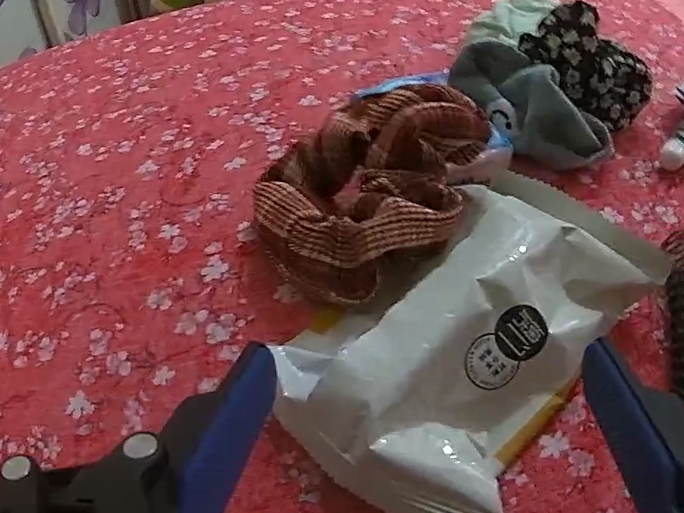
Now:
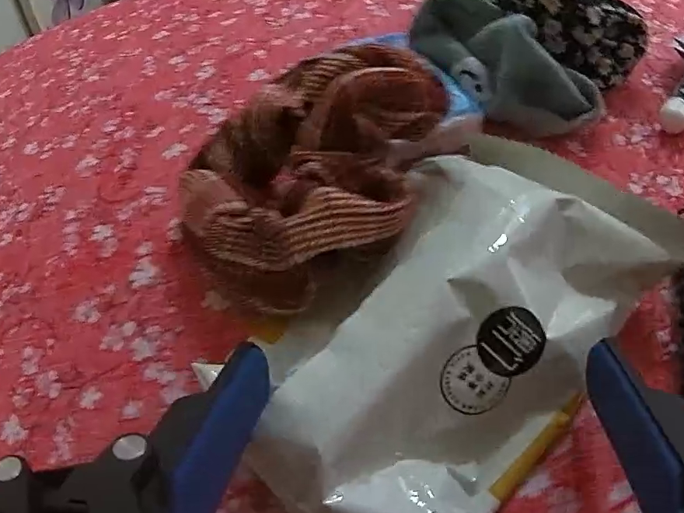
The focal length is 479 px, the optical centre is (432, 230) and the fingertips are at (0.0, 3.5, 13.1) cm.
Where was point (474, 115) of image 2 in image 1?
[505, 148]
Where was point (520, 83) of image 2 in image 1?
[543, 123]
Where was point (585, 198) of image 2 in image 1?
[583, 228]
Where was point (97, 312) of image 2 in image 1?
[169, 301]
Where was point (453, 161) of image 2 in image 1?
[478, 190]
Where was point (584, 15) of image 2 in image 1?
[600, 67]
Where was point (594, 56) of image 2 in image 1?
[606, 102]
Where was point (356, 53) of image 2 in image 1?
[416, 90]
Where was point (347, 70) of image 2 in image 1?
[409, 104]
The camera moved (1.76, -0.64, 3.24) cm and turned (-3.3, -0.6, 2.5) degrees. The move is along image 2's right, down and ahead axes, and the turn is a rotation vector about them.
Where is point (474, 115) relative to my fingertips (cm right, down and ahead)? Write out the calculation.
Same point in image 1: (505, 148)
Lens distortion: small
Corrected for the turn = (505, 148) rotated by (3.3, 0.6, -2.5) degrees = (507, 116)
Shift in x = 507 − 474 = 33 px
Pixels from centre = 507 − 432 = 75 px
Depth = (focal length × move right − pixels from centre × move ahead) ÷ shift = (479 × 1.76 − 75 × 3.24) ÷ 33 = (843.04 − 243) ÷ 33 = 600.04 ÷ 33 = 18.2 cm
Right of the camera = (x − centre x) × depth ÷ focal length = (474 − 432) × 18.2 ÷ 479 = 1.6 cm
Down from the camera = (y − centre y) × depth ÷ focal length = (115 − 230) × 18.2 ÷ 479 = -4.4 cm
From the fingertips = (right, down, depth) − fingertips = (1.6, -4.4, 18.2) − (0.0, 3.5, 13.1) = (1.6, -7.9, 5.1) cm
Is that point where the fingertips would close? no
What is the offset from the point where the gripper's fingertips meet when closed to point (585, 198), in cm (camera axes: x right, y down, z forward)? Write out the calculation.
Same point in image 1: (583, 228)
Lens distortion: too large to triangulate
Depth by eye ≈ 13.8 cm
Right of the camera ≈ 4.6 cm
Down from the camera ≈ -0.9 cm
From the fingertips = (right, down, depth) − fingertips = (4.6, -0.9, 13.8) − (0.0, 3.5, 13.1) = (4.6, -4.4, 0.7) cm
Is that point where the fingertips would close? no
